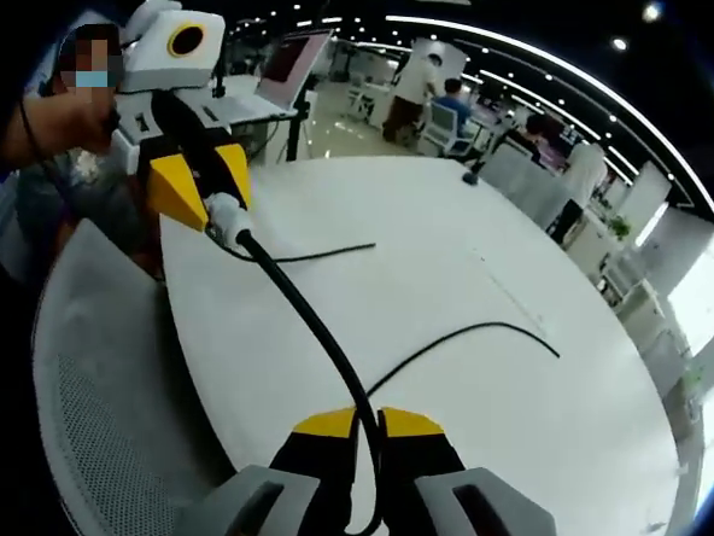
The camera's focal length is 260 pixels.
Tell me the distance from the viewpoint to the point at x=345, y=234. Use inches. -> Roughly 19.0 in.
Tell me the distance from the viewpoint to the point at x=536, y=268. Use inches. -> Roughly 24.2 in.
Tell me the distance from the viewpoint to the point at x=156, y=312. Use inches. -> Roughly 11.0 in.
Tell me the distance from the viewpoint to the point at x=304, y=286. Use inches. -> Roughly 14.6 in.
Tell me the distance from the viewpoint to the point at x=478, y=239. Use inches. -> Roughly 24.2 in.
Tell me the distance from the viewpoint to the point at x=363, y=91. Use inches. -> Roughly 140.5 in.
